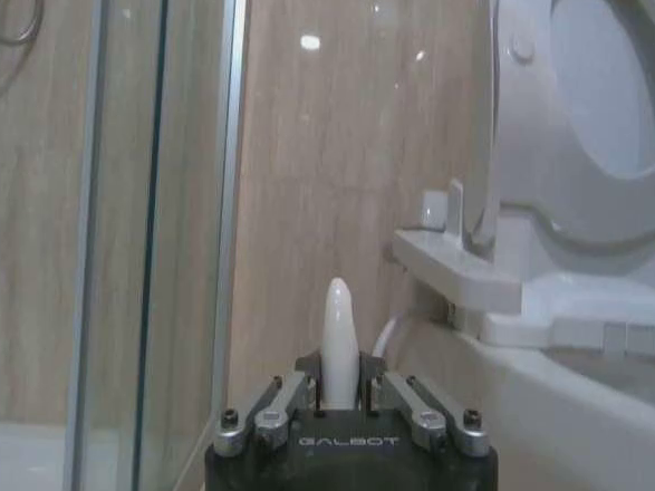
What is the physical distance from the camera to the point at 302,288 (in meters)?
0.76

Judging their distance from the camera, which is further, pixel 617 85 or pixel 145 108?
pixel 617 85

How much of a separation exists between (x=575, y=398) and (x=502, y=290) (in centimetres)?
9.9

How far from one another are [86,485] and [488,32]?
2.095 feet

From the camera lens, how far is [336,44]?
2.694 feet

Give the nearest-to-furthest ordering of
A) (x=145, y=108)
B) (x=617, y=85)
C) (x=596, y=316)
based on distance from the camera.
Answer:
1. (x=145, y=108)
2. (x=596, y=316)
3. (x=617, y=85)

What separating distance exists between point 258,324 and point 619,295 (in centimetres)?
61.2

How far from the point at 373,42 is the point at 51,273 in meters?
0.79

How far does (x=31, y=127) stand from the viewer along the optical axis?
2.415ft

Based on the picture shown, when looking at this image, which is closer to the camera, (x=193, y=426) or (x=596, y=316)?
(x=596, y=316)

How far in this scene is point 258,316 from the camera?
2.438 feet

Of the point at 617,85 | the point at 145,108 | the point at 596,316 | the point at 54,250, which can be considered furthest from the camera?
the point at 54,250

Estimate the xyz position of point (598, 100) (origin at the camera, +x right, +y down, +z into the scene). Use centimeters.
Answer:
(43.3, -17.3, 57.9)

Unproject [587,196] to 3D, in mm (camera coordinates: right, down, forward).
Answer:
(369, -52, 513)

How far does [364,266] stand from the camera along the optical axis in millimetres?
772

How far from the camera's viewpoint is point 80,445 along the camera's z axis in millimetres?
313

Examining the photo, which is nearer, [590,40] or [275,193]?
[590,40]

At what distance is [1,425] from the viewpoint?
70.9 centimetres

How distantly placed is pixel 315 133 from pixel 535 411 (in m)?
0.59

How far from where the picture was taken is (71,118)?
0.76 metres

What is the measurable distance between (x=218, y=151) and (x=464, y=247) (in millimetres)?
476

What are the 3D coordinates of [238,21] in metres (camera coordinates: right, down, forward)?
(-0.192, -0.355, 0.764)

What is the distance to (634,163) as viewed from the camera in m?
0.55
